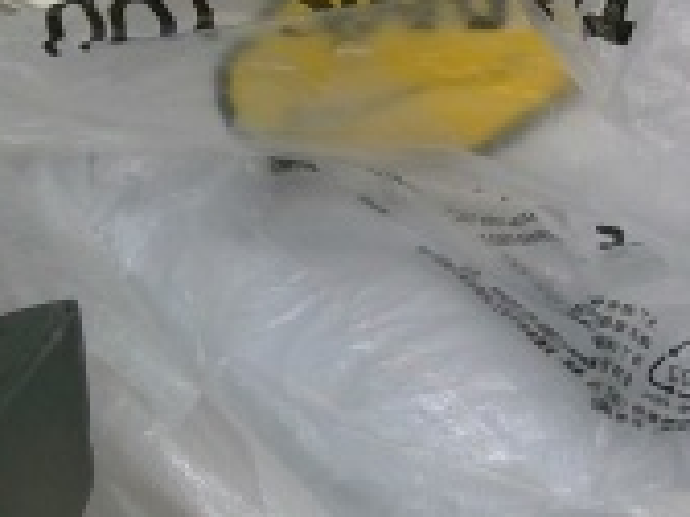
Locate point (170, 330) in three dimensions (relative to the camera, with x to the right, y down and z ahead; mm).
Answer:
(-47, 20, 242)

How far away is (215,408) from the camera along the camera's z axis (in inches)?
8.88

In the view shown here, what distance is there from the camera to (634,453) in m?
0.199

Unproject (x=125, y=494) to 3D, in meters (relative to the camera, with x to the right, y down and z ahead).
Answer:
(-0.050, 0.054, 0.203)

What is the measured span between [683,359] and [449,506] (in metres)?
0.066

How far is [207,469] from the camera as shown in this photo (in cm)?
20.7

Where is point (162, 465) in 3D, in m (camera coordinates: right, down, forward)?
(-0.042, 0.048, 0.205)

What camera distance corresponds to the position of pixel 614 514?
0.189 m

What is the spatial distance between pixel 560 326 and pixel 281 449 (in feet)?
0.248

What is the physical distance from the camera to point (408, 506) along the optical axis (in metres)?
0.200

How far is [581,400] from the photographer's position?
8.27 inches

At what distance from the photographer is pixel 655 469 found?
0.196 meters

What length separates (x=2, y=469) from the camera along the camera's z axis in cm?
7.5

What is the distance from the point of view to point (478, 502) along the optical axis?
19.6cm
